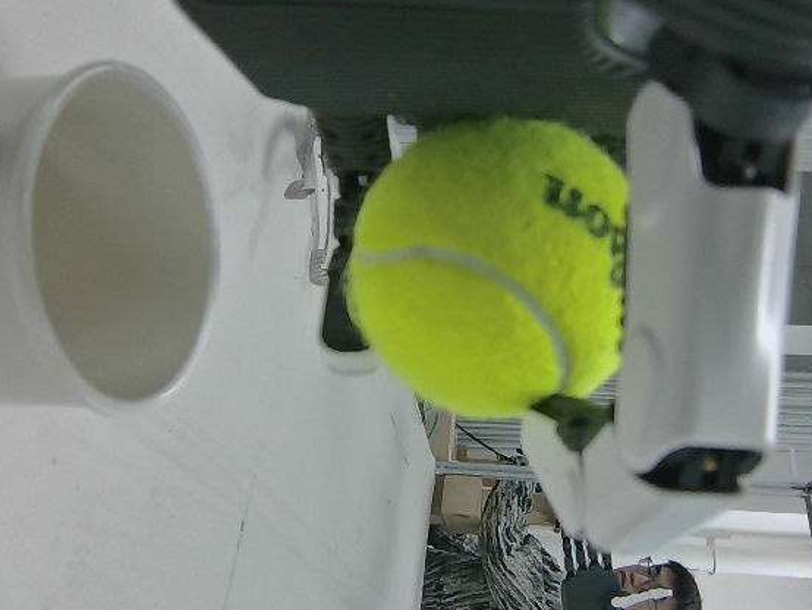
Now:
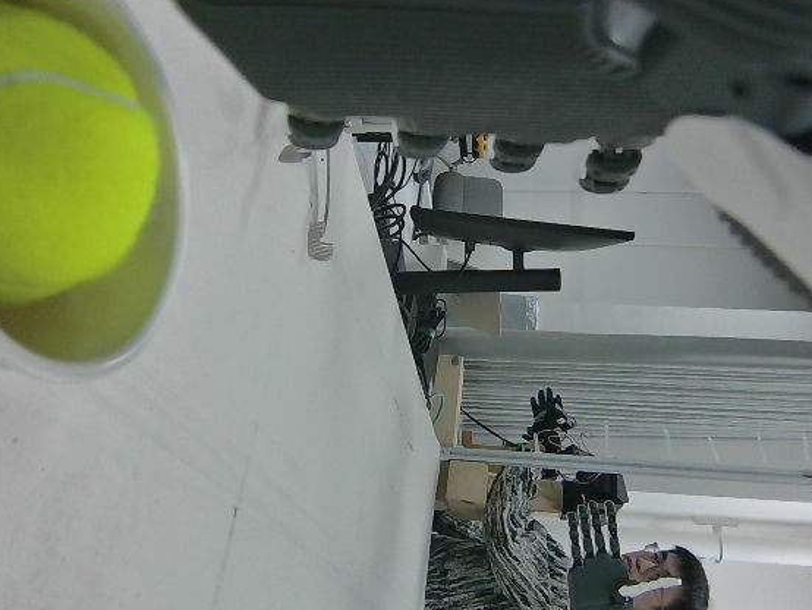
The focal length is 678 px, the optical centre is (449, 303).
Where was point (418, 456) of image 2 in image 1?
[413, 470]
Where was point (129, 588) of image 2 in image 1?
[149, 597]
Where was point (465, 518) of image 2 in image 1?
[460, 531]
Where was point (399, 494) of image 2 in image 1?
[395, 509]
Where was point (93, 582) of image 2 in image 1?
[117, 592]
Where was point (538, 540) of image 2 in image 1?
[533, 554]
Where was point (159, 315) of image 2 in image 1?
[194, 355]
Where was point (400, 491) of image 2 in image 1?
[396, 506]
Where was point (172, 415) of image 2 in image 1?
[187, 436]
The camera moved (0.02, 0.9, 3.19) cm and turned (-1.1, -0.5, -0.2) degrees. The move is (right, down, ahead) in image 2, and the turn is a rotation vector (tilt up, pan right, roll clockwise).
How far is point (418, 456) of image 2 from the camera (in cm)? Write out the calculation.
Match in image 1: (413, 470)
Lens distortion: small
Without the rotation = (413, 470) rotated by (1.1, 0.5, 0.2) degrees = (419, 456)
Shift in x = 419 - 418 = 1 px, too small to triangulate
Depth: about 131.3 cm
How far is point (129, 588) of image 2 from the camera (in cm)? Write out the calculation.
Match in image 1: (149, 597)
Lens distortion: small
Without the rotation = (149, 597) rotated by (1.1, 0.5, 0.2) degrees = (157, 580)
Shift in x = 157 - 129 = 28 px
Pixels from centre = 157 - 449 = -292 px
Depth = (focal length * move right - pixels from centre * move ahead) / shift = (678 * 0.02 - (-292) * 3.19) / 28 = (13.56 - (-931.48)) / 28 = 945.04 / 28 = 33.8 cm
